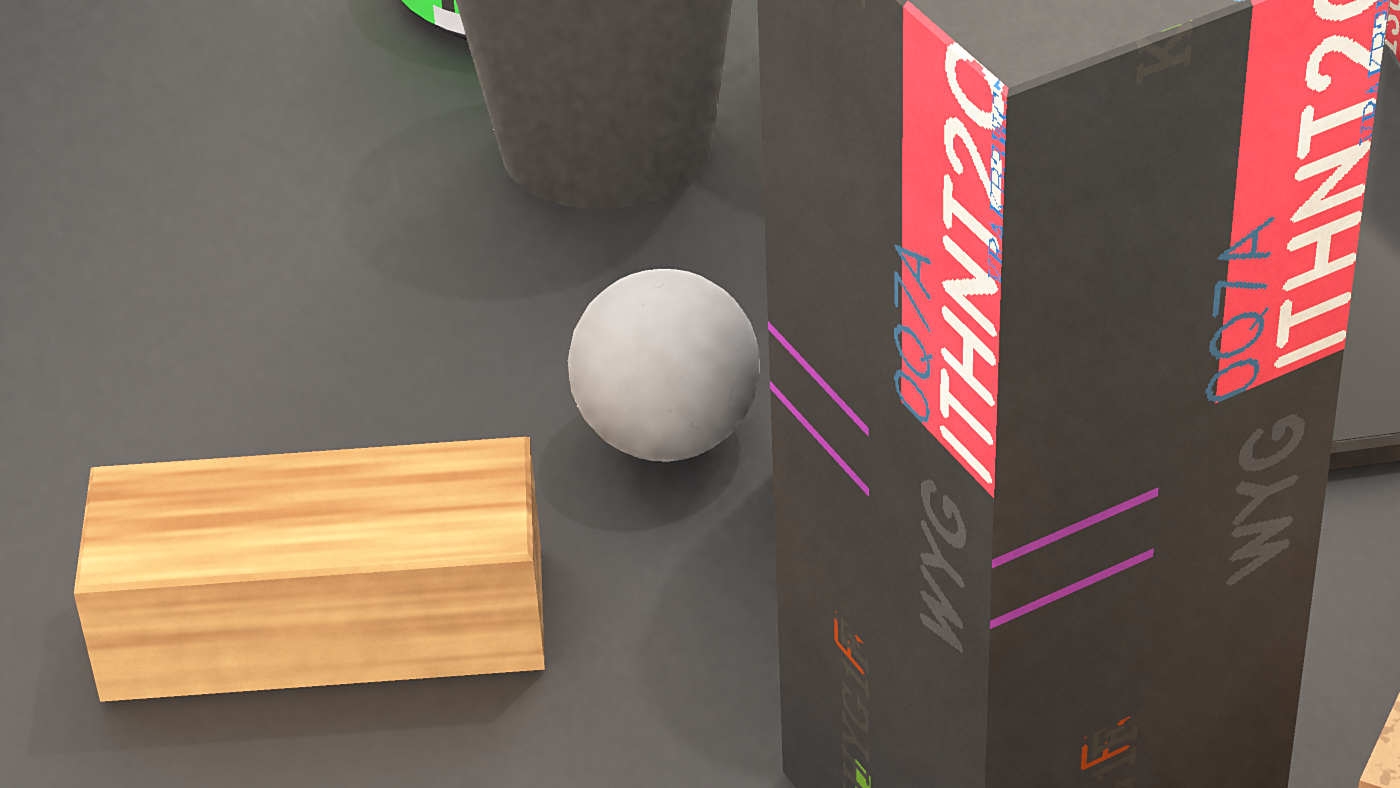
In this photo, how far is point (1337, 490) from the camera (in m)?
0.666

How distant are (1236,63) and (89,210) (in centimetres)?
39.3

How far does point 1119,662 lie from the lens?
20.43 inches

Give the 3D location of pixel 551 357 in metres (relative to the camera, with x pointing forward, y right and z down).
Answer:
(0.712, -0.035, -0.009)

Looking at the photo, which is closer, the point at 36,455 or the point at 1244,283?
the point at 1244,283

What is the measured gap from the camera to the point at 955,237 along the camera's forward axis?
0.456m

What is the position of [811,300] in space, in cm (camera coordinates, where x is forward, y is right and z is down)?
(51.2, 1.9, -1.6)

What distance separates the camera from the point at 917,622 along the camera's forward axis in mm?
521

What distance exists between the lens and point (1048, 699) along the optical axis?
515 mm

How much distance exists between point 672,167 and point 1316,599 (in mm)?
203

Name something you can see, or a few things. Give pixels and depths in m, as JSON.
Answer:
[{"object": "block", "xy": [311, 569], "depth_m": 0.612}]

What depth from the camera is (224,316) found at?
728 millimetres

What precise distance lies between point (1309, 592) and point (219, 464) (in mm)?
233

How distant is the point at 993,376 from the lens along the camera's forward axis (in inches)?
18.14

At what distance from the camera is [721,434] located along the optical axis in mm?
667

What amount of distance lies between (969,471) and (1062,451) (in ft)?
0.049

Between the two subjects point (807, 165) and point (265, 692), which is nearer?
point (807, 165)
